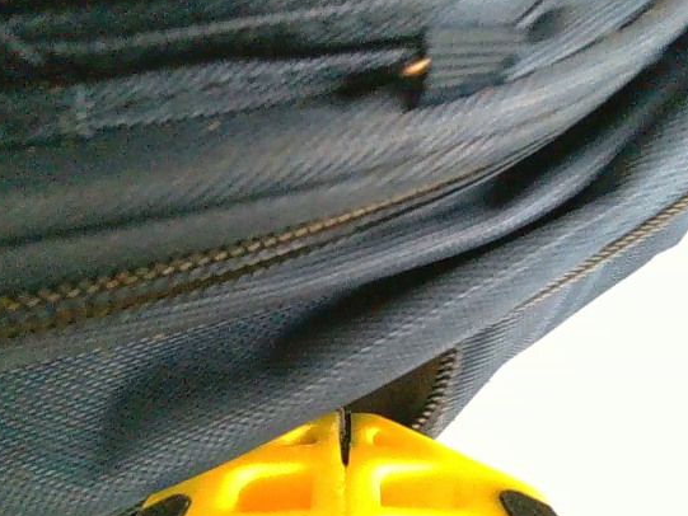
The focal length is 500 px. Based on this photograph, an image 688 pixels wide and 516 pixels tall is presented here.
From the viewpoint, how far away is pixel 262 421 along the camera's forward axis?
0.069 m

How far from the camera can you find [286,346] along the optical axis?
72 millimetres

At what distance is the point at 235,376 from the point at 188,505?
1.7cm

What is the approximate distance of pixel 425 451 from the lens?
7.4 cm

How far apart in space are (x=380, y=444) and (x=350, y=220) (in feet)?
0.120

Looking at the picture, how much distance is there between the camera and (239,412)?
0.069 metres

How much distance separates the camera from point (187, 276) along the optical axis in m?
0.061

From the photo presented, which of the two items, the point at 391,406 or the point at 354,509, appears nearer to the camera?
the point at 354,509

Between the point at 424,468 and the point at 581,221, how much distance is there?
0.047 m

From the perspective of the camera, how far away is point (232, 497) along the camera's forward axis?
6.7 centimetres

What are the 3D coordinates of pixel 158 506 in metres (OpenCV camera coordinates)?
(-0.023, 0.031, 0.061)

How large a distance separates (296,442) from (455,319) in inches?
1.24

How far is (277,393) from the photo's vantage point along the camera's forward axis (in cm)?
7.0

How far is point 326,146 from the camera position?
60mm

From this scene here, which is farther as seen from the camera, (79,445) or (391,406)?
(391,406)

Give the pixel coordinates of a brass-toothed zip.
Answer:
[178, 275]

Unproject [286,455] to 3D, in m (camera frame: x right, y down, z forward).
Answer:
(-0.009, 0.029, 0.074)
